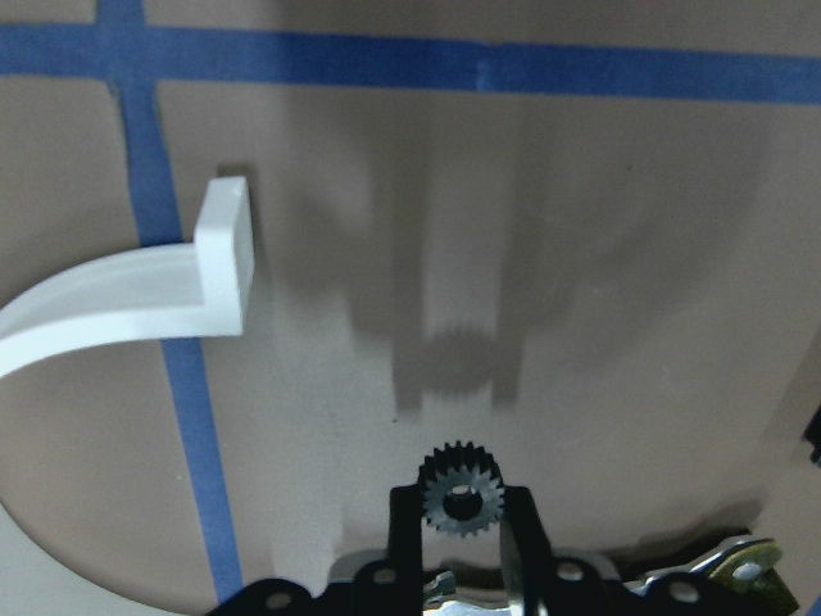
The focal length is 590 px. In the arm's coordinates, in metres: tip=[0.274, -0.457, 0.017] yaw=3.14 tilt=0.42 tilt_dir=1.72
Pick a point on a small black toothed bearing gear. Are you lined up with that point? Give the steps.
Small black toothed bearing gear: at (459, 478)
Going straight down, the gripper lands at: (460, 523)
Error right in the image ~ -0.001 m
Error up in the image ~ 0.020 m
Image right, in the arm's axes = (cos(yaw), sin(yaw)) = (cos(3.14), sin(3.14)) = (-1.000, 0.002)
Image up, in the arm's axes = (-sin(yaw), cos(yaw)) = (-0.002, -1.000)
Move = error right * image right + error up * image up = -0.001 * (-1.000, 0.002) + 0.020 * (-0.002, -1.000) = (0.001, -0.020) m
Goal = tip + move = (0.274, -0.457) + (0.001, -0.020) = (0.275, -0.477) m
Length of the move = sqrt(0.001**2 + (-0.020)**2) = 0.02002 m
Lined up (within 0.02 m)? 0.02002 >= 0.02, so no
